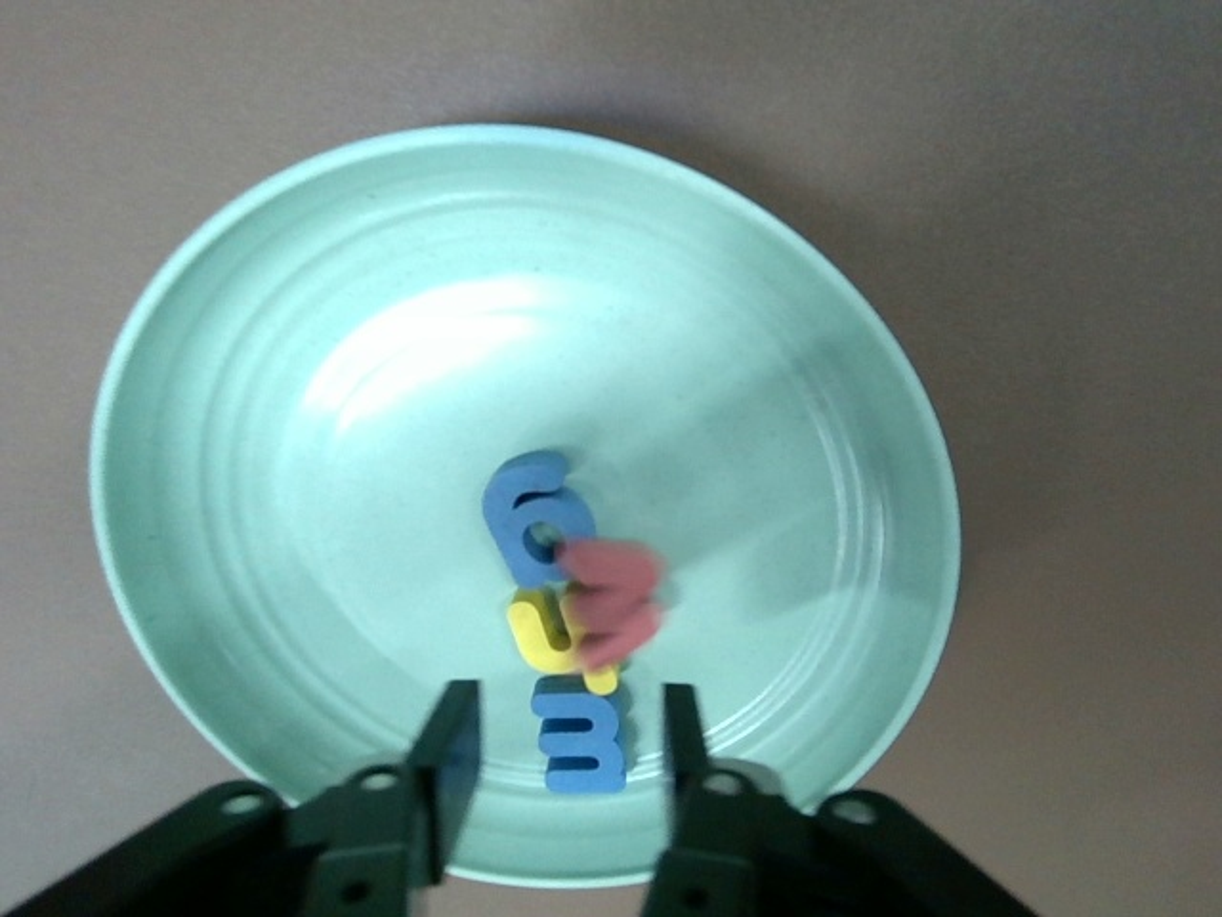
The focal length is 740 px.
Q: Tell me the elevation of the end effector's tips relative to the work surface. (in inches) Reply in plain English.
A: I'd estimate 2 inches.
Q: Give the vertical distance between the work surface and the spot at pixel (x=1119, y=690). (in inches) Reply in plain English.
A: It's 0 inches up.
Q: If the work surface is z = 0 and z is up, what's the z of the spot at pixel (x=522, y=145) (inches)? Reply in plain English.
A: It's 1 inch up.
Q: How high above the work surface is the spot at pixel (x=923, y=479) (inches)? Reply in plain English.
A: Its height is 1 inch.
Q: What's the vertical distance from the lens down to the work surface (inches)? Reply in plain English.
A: It's 7 inches up.
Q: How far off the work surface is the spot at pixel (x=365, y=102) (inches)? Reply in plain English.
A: It's 0 inches up.
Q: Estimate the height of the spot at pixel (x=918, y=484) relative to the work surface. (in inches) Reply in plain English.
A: Its height is 1 inch.
